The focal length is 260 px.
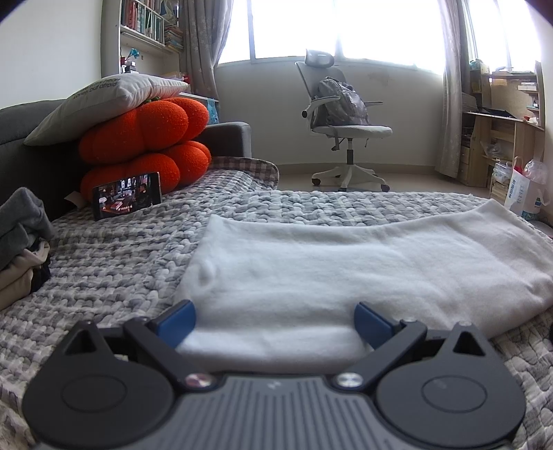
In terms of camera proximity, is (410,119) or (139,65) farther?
(410,119)

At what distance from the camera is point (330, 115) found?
1.581 m

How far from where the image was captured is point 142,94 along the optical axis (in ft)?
1.530

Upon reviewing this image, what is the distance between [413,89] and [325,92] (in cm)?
107.3

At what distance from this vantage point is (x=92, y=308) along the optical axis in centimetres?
21.0

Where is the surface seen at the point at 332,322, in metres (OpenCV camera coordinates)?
(0.033, 0.044, 0.140)

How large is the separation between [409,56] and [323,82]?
113.0 centimetres

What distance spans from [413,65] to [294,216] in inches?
99.42

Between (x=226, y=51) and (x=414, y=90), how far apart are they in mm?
1766

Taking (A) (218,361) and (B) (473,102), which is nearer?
(A) (218,361)

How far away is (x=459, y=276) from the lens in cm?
16.2

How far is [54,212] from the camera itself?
48.7 centimetres

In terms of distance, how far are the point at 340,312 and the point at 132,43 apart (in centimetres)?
188.3

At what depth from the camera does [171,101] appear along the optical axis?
1.769 feet

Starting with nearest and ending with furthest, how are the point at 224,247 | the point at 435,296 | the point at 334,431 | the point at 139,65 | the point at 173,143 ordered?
1. the point at 334,431
2. the point at 435,296
3. the point at 224,247
4. the point at 173,143
5. the point at 139,65

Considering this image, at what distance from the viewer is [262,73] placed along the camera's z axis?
1897 mm

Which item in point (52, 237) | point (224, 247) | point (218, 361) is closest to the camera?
point (218, 361)

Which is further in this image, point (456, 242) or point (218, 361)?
point (456, 242)

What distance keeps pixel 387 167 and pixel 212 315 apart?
7.998 ft

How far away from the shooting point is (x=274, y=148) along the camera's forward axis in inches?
86.32

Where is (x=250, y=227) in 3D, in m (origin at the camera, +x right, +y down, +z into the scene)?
(-0.022, -0.015, 0.239)

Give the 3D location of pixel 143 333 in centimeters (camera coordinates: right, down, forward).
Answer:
(-4.6, 3.2, 8.0)

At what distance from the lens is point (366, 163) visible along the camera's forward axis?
2212mm
